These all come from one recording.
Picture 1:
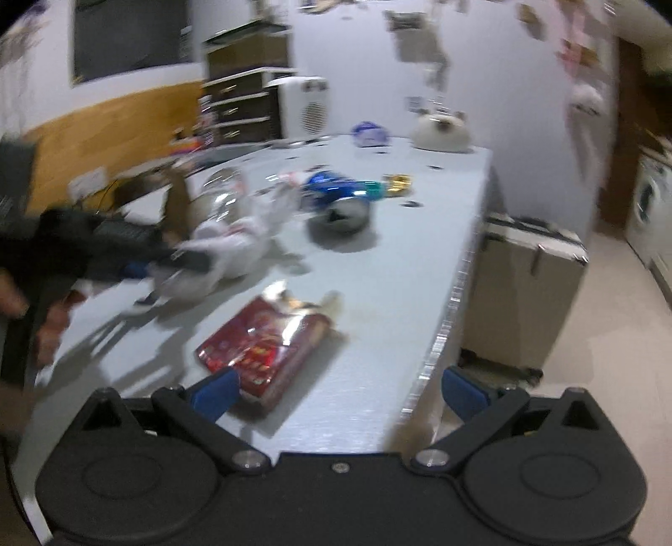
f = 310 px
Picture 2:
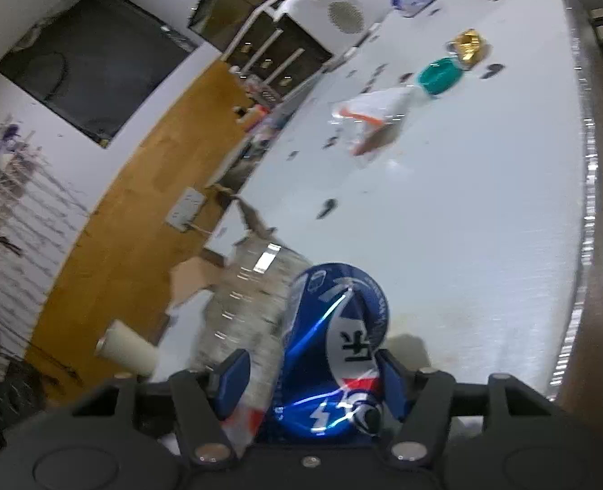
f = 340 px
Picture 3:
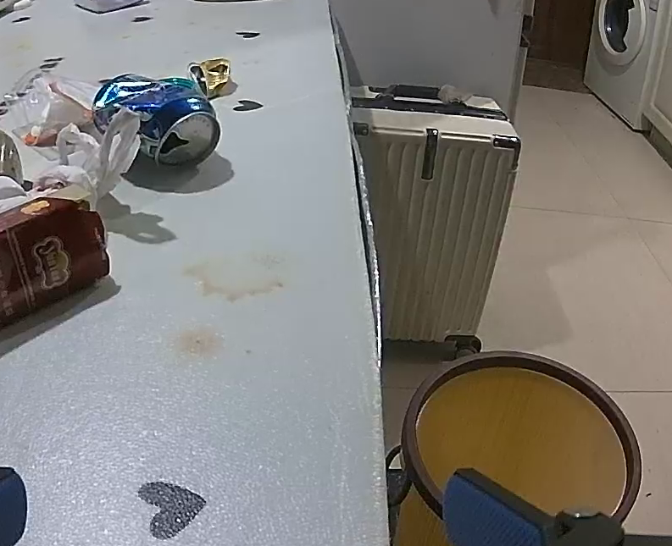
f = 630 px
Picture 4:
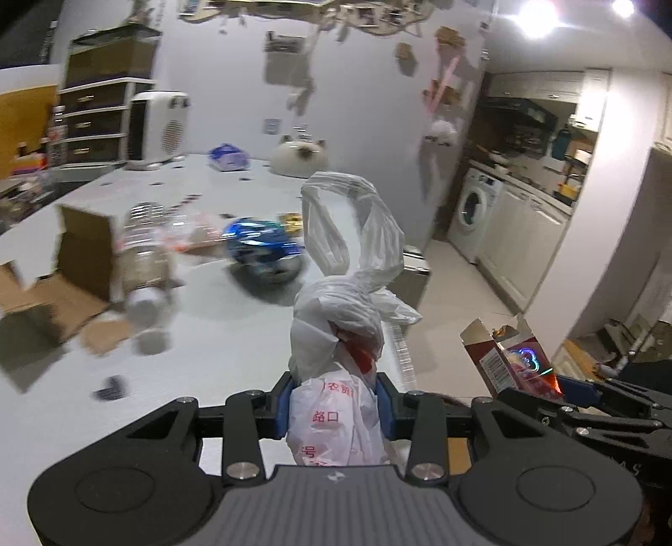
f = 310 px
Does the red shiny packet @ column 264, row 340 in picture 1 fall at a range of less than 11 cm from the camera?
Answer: no
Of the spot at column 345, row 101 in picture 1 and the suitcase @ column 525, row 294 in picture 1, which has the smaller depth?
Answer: the suitcase @ column 525, row 294 in picture 1
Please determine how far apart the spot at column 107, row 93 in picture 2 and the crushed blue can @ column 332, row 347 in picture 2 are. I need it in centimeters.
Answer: 151.9 cm
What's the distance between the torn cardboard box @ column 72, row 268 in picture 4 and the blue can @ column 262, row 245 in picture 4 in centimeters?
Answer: 24.1 cm
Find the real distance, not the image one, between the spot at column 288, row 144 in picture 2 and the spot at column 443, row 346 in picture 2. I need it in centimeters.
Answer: 59.2 cm
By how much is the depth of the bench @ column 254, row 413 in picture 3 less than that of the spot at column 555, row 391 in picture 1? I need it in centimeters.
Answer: 66.1 cm
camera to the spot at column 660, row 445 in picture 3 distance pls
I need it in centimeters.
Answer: 121.9 cm
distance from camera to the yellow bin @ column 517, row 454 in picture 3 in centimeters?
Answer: 72.5 cm
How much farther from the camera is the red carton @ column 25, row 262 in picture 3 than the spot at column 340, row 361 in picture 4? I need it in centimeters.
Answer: 17.1 cm
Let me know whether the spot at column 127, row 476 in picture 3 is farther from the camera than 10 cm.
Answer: yes
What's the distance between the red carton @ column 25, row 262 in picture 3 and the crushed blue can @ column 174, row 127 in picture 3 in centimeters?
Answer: 15.9 cm
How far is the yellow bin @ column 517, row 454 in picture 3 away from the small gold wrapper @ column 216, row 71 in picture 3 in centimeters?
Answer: 55.0 cm
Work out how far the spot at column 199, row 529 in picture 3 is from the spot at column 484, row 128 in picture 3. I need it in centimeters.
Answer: 100.3 cm
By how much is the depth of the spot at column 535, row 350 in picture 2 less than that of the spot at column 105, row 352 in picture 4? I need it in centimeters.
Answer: 11.2 cm
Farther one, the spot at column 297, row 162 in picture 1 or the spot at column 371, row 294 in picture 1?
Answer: the spot at column 297, row 162 in picture 1
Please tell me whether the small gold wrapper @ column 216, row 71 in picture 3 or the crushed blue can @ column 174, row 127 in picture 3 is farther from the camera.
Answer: the small gold wrapper
